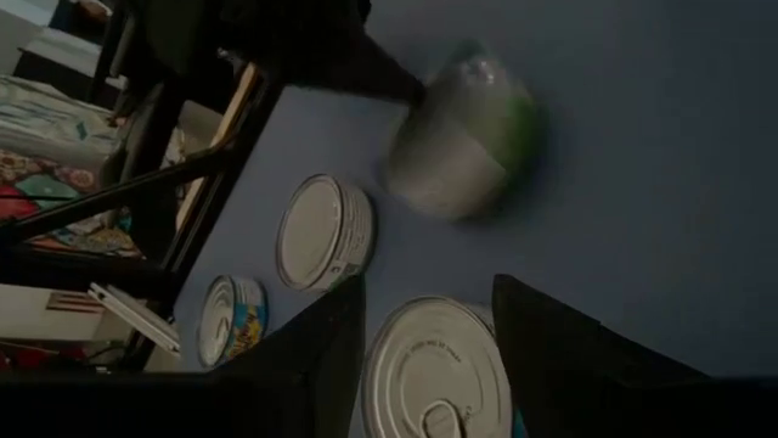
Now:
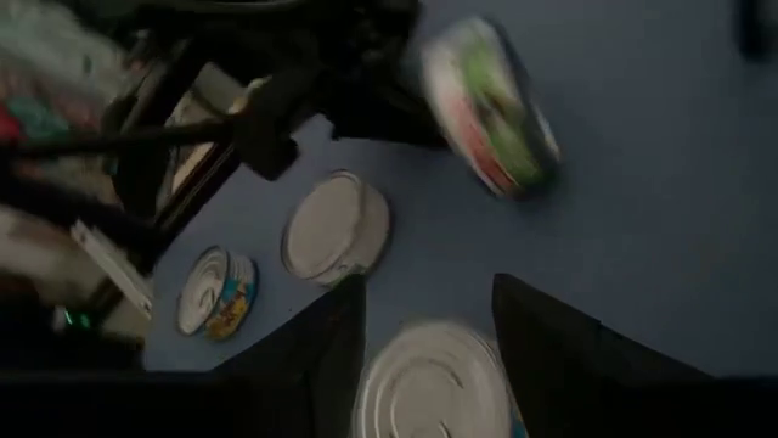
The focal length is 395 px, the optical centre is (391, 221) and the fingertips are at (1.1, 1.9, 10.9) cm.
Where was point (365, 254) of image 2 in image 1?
[355, 254]
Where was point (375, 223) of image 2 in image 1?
[357, 220]
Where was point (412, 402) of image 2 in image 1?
[419, 386]
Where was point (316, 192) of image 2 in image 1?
[299, 201]
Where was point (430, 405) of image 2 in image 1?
[436, 386]
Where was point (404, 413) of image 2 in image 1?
[412, 399]
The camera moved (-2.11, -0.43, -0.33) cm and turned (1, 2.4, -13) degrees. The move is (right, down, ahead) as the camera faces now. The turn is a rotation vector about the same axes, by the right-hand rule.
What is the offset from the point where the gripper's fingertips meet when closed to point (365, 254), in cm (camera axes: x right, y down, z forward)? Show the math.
Match in image 1: (355, 254)
Lens distortion: small
Corrected for the turn = (355, 254) rotated by (-1, -2.4, 13) degrees = (331, 250)
Shift in x = 331 − 365 = -34 px
Pixels from centre = 331 − 391 = -60 px
Depth = (focal length × move right − pixels from centre × move ahead) / shift = (395 × (-2.11) − (-60) × (-0.33)) / (-34) = (-833.45 − 19.8) / (-34) = -853.25 / (-34) = 25.1 cm
Right of the camera = (x − centre x) × depth / focal length = (365 − 391) × 25.1 / 395 = -1.7 cm
Down from the camera = (y − centre y) × depth / focal length = (254 − 221) × 25.1 / 395 = 2.1 cm
From the fingertips = (right, down, depth) − fingertips = (-1.7, 2.1, 25.1) − (1.1, 1.9, 10.9) = (-2.8, 0.2, 14.2) cm
Between the fingers? no
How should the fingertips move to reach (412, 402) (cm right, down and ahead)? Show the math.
Match in image 1: (419, 386)
Lens distortion: small
Corrected for the turn = (419, 386) rotated by (-1, -2.4, 13) degrees = (364, 394)
Shift in x = 364 − 412 = -48 px
Pixels from centre = 364 − 391 = -27 px
Depth = (focal length × move right − pixels from centre × move ahead) / shift = (395 × (-2.11) − (-27) × (-0.33)) / (-48) = (-833.45 − 8.91) / (-48) = -842.36 / (-48) = 17.5 cm
Right of the camera = (x − centre x) × depth / focal length = (412 − 391) × 17.5 / 395 = 0.9 cm
Down from the camera = (y − centre y) × depth / focal length = (402 − 221) × 17.5 / 395 = 8.0 cm
From the fingertips = (right, down, depth) − fingertips = (0.9, 8.0, 17.5) − (1.1, 1.9, 10.9) = (-0.2, 6.1, 6.6) cm
Between the fingers? no
